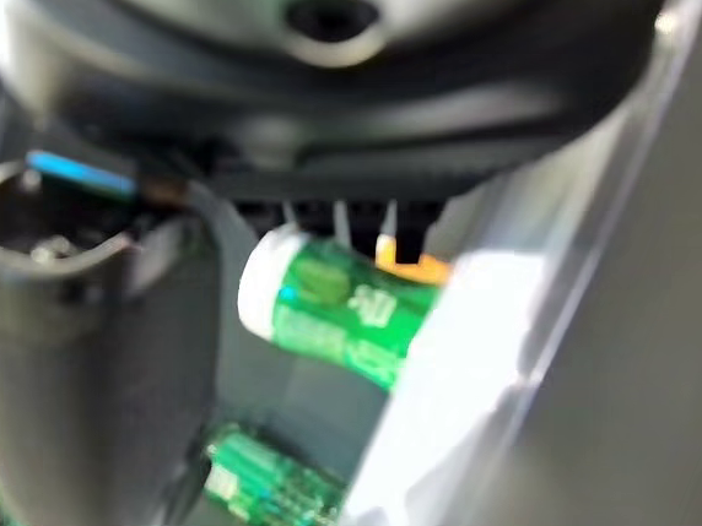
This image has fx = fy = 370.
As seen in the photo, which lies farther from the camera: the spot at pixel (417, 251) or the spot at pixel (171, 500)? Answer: The spot at pixel (417, 251).
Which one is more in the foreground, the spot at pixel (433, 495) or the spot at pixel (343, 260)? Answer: The spot at pixel (433, 495).
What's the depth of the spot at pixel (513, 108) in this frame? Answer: Roughly 4.9 cm.
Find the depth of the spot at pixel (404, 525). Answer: Roughly 11.2 cm.
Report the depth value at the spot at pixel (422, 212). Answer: Roughly 12.6 cm.
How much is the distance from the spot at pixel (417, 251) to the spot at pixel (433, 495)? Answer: Roughly 9.2 cm.
